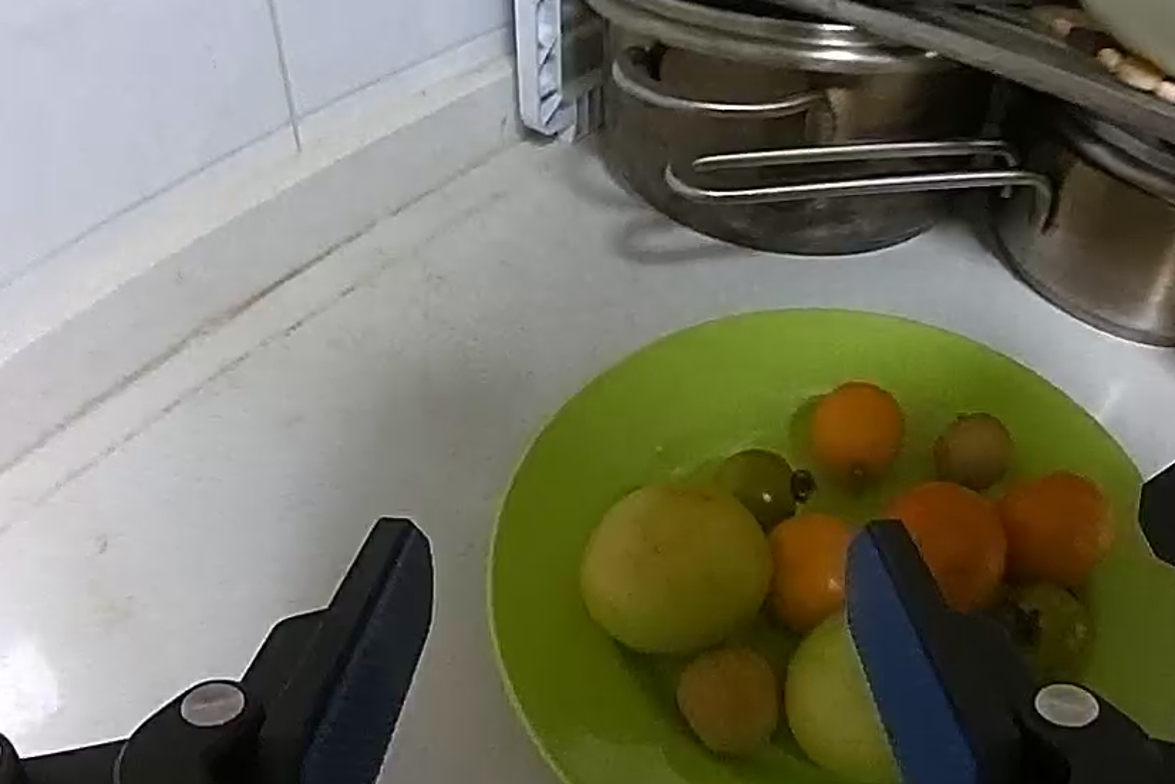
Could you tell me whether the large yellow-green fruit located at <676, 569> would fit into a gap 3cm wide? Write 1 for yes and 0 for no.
0
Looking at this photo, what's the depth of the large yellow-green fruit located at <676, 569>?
Depth: 22.0cm.
